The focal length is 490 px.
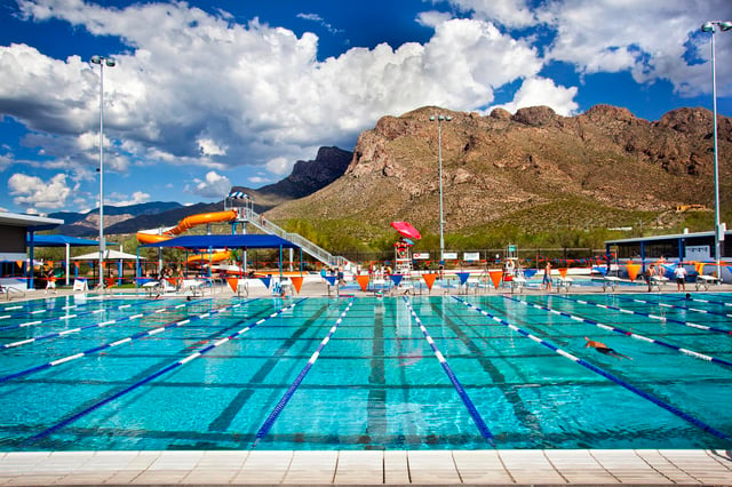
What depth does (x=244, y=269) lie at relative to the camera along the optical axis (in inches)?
1178

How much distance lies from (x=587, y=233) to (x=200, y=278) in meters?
33.6

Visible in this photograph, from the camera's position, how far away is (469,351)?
959cm

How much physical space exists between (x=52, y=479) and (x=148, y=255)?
55268 millimetres

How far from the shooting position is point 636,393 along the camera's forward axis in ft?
22.1

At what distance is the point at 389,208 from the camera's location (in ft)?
262

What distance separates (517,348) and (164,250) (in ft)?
157

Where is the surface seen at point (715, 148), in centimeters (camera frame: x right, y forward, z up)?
(1584, 2200, 433)

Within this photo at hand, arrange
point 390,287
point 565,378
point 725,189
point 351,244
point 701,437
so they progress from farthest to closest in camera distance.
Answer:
1. point 725,189
2. point 351,244
3. point 390,287
4. point 565,378
5. point 701,437

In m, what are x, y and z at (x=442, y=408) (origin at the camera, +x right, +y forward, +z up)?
(0.98, 6.27, -2.14)

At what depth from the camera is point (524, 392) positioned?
22.6 ft

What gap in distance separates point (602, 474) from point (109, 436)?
496 centimetres

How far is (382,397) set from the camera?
6734 millimetres

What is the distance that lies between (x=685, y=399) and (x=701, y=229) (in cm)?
4701

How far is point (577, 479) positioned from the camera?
358 centimetres

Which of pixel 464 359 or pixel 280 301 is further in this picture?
pixel 280 301

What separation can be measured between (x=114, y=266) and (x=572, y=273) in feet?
142

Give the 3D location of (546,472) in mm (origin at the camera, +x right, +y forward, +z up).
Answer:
(1376, 3705, -1751)

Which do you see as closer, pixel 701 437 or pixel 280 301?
pixel 701 437

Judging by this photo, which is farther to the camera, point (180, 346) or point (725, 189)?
point (725, 189)

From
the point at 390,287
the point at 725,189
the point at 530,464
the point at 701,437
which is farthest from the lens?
the point at 725,189

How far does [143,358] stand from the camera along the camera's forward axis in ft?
30.2

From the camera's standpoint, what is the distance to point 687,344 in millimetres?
9805
